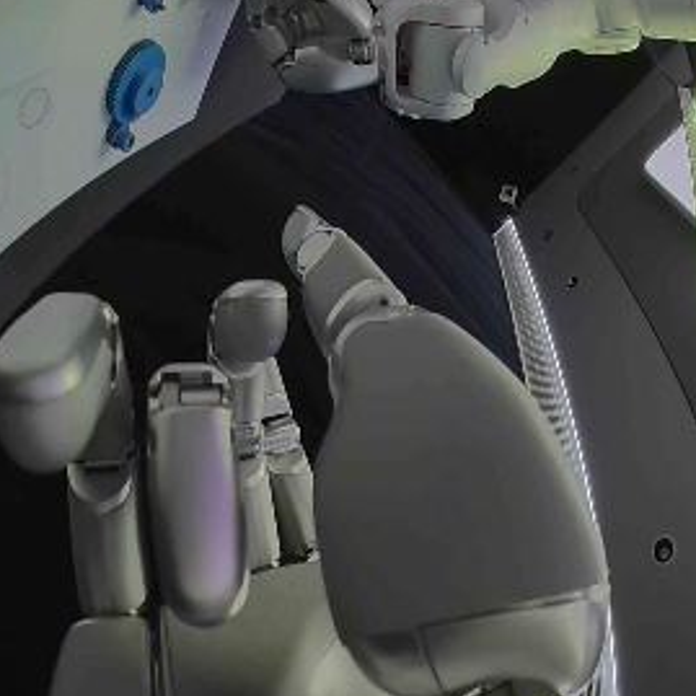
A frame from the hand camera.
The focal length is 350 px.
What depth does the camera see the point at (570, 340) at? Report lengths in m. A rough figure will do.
approximately 1.94 metres
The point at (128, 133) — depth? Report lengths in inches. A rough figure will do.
approximately 10 inches
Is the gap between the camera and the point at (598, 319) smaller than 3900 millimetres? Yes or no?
yes
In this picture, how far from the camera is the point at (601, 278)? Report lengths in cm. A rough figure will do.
approximately 192 centimetres
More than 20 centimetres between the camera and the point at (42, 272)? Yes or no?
yes
